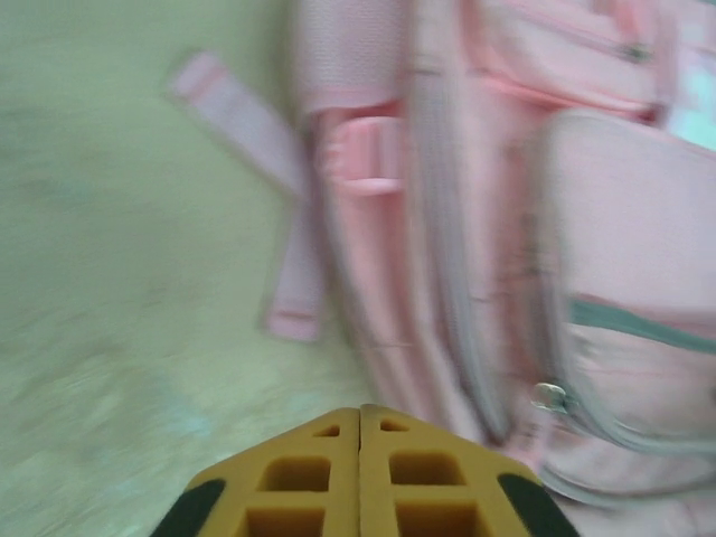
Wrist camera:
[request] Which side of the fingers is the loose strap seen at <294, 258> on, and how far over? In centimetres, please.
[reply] left by 3.0
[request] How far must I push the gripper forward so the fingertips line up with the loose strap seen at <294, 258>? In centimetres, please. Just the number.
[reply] 12.3
